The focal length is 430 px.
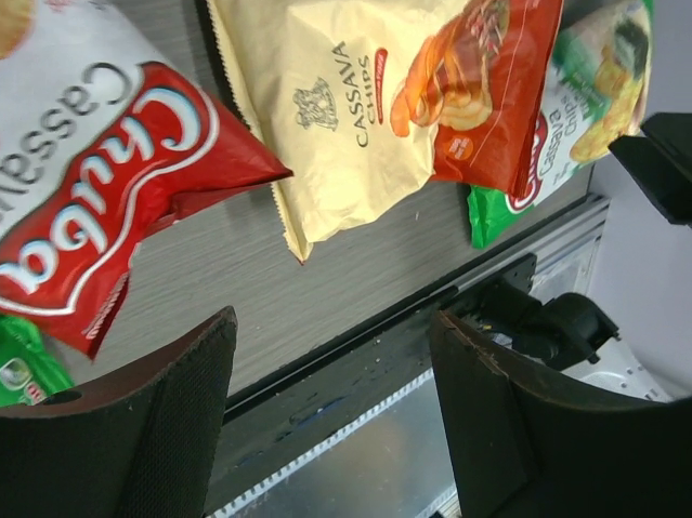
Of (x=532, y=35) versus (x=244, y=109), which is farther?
(x=532, y=35)

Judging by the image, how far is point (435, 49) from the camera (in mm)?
290

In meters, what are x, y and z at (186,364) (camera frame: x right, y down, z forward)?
(-0.036, 0.024, 0.097)

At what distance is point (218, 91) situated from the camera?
0.901ft

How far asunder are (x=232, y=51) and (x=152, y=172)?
8.6 cm

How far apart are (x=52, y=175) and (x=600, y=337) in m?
0.52

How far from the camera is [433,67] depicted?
11.94 inches

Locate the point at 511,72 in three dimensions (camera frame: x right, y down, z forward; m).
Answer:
(0.127, -0.143, 0.325)

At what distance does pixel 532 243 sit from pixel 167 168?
0.53 metres

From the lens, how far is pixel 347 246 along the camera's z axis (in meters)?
0.40

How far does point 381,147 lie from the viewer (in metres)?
0.30

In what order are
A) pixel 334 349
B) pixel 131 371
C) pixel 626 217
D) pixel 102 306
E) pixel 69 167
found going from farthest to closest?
pixel 626 217 → pixel 334 349 → pixel 102 306 → pixel 69 167 → pixel 131 371

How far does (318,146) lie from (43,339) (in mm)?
214

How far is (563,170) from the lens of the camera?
19.29 inches

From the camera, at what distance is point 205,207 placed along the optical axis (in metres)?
0.26

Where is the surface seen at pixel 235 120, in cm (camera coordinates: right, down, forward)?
(-5.8, -7.3, 22.4)

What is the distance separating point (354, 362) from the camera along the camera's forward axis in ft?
1.55

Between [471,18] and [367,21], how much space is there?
8.4 cm

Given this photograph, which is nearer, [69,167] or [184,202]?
[69,167]

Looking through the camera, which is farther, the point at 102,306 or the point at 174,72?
the point at 102,306

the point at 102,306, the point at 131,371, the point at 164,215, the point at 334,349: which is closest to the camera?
the point at 131,371

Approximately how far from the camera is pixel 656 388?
1.453ft

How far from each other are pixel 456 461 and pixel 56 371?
0.789 feet
